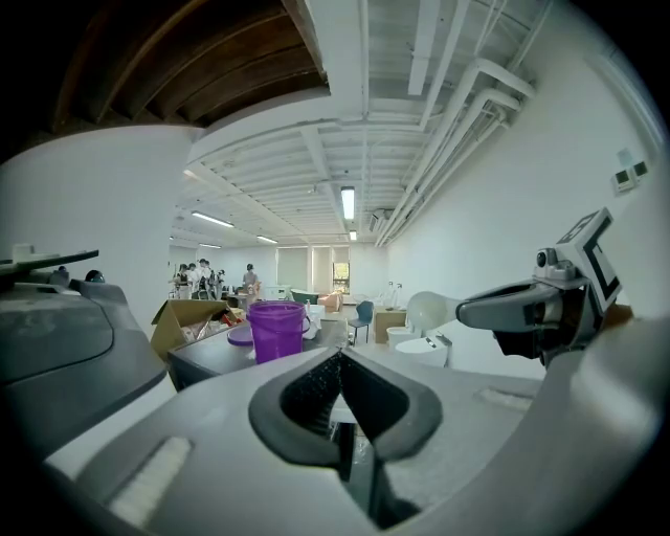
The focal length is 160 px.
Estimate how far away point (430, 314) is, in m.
0.162
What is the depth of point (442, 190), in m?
1.848
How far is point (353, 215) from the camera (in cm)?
290.3
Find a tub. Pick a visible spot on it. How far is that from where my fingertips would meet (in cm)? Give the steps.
Where the fingertips would meet: pixel (347, 343), depth ≈ 11.0 cm
Tub: pixel (277, 328), depth ≈ 35.6 cm
Ahead = object depth − fingertip depth = 35.6 − 11.0 = 24.6 cm
Right of the fingertips ≈ -14.9 cm
Down from the fingertips ≈ 8.6 cm
Total distance = √(ahead² + right² + down²) = √(24.6² + (-14.9)² + 8.6²) = 30.0 cm
